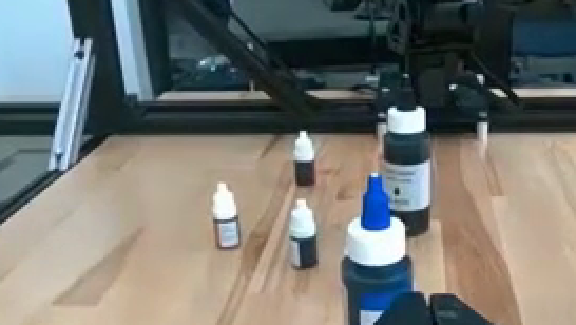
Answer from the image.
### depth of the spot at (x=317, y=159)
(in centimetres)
68.7 cm

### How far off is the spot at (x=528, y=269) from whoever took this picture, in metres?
0.454 m

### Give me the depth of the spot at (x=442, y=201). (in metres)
0.571 m

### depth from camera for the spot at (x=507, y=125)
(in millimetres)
739 mm

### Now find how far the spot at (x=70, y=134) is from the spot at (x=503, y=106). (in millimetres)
464 mm

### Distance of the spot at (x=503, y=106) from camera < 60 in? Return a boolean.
True

